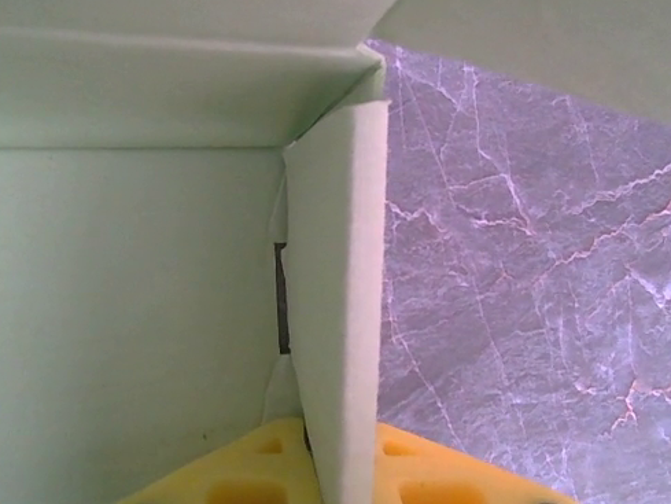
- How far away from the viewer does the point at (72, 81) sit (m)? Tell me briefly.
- Looks like 0.068m.
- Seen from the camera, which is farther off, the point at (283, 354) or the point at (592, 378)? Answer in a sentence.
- The point at (592, 378) sits farther back.
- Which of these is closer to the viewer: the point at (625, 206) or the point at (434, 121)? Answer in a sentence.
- The point at (434, 121) is the nearer one.
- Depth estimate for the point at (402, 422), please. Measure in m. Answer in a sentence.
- It's 0.108m away.
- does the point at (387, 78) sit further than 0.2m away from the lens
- No
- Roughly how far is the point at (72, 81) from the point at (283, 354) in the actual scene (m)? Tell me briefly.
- Around 0.053m, point to point.
